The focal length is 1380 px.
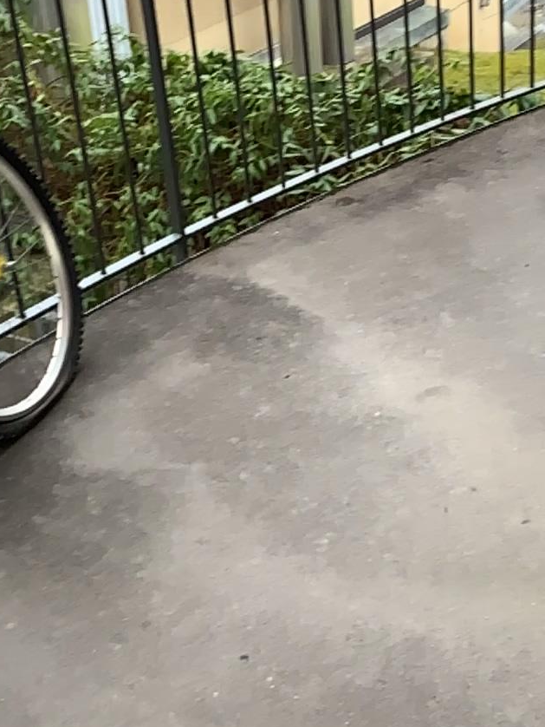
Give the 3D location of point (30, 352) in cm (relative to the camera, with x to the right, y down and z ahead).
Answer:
(-48, -2, 275)

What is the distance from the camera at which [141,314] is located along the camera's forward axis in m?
3.06

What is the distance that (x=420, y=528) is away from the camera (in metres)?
2.34

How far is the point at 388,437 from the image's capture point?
2.59 metres

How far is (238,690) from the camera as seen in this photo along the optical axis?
6.64ft

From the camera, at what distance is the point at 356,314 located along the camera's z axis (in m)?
3.03

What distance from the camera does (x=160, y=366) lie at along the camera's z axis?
9.41ft

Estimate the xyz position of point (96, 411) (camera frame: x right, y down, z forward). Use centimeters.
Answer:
(-34, 9, 273)

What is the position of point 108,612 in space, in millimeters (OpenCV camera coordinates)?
(-254, 387, 2196)

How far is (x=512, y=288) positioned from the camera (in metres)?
3.10

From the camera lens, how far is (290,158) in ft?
11.9

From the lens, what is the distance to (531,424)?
2.60 meters
